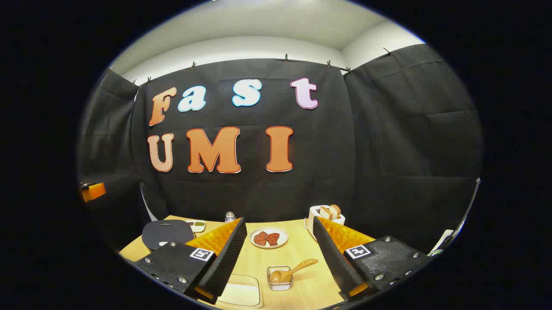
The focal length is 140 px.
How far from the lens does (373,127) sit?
742mm

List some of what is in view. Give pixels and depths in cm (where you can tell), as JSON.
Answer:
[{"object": "cooker", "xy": [167, 232]}, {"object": "pale rectangular tray", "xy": [241, 292]}, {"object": "small glass holder", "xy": [280, 279]}, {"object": "wooden spoon", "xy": [297, 267]}, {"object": "small bottle", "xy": [230, 216], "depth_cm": 58.1}]

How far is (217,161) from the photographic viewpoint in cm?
80.9

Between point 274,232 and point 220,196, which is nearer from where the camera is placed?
point 274,232

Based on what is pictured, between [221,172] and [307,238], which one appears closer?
[307,238]

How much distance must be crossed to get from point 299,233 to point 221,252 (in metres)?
0.72

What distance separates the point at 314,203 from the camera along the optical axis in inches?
35.65

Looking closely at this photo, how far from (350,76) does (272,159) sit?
3.452 ft

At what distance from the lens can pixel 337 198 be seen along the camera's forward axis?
0.92 m

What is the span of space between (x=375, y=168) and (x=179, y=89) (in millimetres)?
1564

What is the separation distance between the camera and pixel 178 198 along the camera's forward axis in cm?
79.8

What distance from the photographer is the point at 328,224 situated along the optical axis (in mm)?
116

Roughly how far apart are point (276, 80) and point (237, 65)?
34.7 centimetres

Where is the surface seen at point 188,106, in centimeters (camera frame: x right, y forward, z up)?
(-62.6, 75.4, 42.1)

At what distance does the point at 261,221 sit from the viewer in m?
0.87

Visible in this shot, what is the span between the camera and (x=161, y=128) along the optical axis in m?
0.73

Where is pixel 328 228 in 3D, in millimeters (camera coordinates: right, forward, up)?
(50, 109, -77)

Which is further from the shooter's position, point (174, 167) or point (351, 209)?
point (351, 209)
